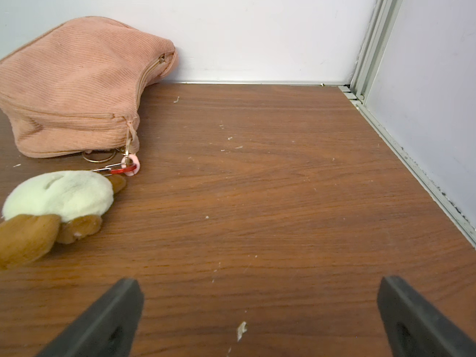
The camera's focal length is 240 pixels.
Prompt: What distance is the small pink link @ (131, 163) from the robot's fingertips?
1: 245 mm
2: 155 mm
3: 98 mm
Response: 1

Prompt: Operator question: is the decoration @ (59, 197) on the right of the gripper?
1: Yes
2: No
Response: 2

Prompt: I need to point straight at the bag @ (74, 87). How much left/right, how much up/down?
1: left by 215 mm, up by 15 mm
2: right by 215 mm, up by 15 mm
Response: 1

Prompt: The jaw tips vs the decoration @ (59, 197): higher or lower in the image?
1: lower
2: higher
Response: 1

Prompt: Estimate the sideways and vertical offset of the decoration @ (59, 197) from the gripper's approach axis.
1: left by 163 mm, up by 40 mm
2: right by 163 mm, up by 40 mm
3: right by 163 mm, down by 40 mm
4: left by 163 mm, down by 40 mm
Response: 4

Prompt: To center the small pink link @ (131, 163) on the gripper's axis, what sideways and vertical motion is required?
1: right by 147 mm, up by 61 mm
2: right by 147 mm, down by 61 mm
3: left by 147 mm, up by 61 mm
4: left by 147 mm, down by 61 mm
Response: 4

